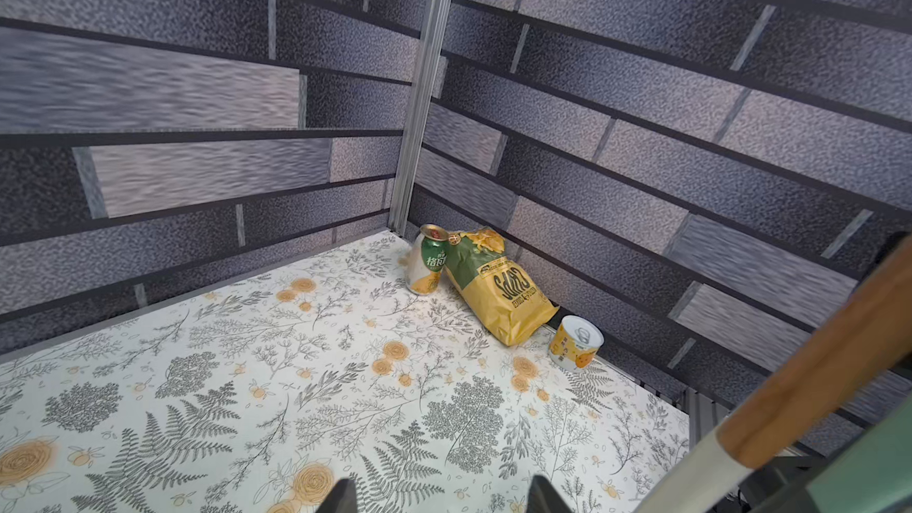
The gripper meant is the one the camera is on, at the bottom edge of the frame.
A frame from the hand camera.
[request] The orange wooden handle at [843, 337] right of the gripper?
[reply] Yes
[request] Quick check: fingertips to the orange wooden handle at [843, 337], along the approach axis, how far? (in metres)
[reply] 0.022 m more.
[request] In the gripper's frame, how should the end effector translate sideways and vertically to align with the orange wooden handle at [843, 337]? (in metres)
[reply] The gripper should go 0.117 m to the right and 0.033 m up.
